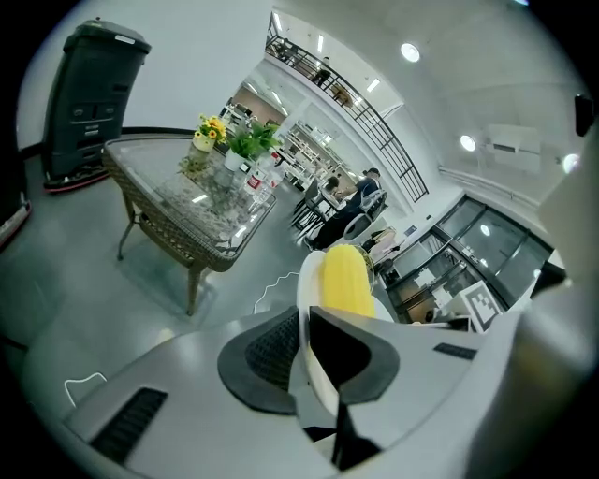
Less than 0.2 meters between the lens and the spot at pixel 200,268? Yes or no?
Answer:
no
Tell me the distance from the camera to the spot at pixel 424,289. Use meters.
Answer:
3.19 meters
If you measured from the camera, would the spot at pixel 397,205 or the spot at pixel 231,195 be closer?
Answer:
the spot at pixel 231,195
How far does the spot at pixel 297,169 lie from the point of view of this shot in meters?
Answer:
4.35 meters
depth from camera for the spot at pixel 237,135
Use meters.
Answer:
0.54 meters
In this picture, how far from the camera is the spot at pixel 408,296 in meters?
Answer:
3.46 meters
need distance the spot at pixel 200,268 to the spot at pixel 297,169
Use meters.
Answer:
4.55 meters
